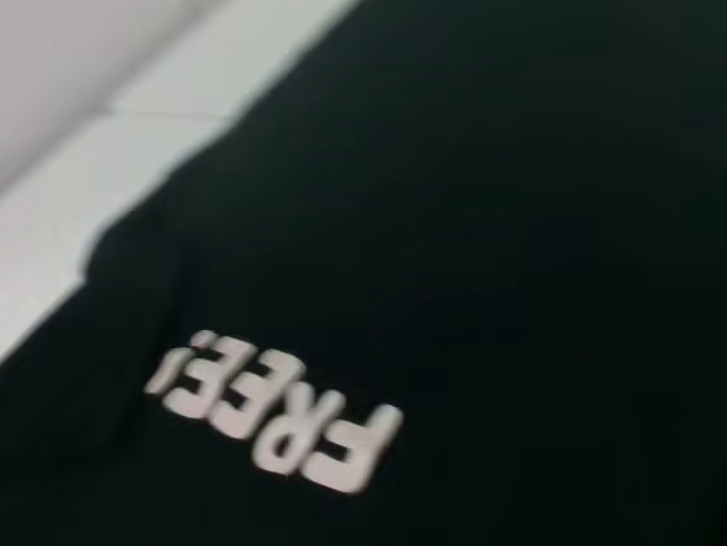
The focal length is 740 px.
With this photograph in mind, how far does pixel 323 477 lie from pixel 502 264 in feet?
0.47

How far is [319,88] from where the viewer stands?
24.97 inches

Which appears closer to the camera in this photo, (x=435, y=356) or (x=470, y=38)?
(x=435, y=356)

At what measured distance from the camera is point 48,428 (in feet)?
1.49

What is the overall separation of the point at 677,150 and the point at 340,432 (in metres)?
0.23

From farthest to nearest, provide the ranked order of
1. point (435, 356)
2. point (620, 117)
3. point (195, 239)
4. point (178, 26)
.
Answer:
point (178, 26)
point (195, 239)
point (620, 117)
point (435, 356)

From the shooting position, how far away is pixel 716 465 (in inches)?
10.53

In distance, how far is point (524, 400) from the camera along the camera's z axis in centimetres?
32.2

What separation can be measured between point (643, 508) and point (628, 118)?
24.3 centimetres

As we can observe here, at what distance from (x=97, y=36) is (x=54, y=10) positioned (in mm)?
53

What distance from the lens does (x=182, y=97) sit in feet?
2.50

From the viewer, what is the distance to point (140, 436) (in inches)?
16.35

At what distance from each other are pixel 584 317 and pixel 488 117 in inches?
7.79

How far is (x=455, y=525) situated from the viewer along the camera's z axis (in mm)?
296

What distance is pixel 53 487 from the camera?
415 millimetres

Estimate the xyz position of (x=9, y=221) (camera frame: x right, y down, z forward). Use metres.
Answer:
(-0.335, -0.049, 0.715)

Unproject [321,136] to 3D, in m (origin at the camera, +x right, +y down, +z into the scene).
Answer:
(-0.032, -0.105, 0.571)

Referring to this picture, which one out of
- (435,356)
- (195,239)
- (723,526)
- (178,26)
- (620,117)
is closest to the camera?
(723,526)

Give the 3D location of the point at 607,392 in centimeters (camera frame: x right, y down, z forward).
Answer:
(10.1, 4.9, 30.8)

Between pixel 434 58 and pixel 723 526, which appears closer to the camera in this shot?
pixel 723 526

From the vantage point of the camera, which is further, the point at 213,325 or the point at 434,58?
the point at 434,58

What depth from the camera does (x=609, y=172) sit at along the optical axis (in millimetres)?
404

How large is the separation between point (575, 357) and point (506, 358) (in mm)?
31
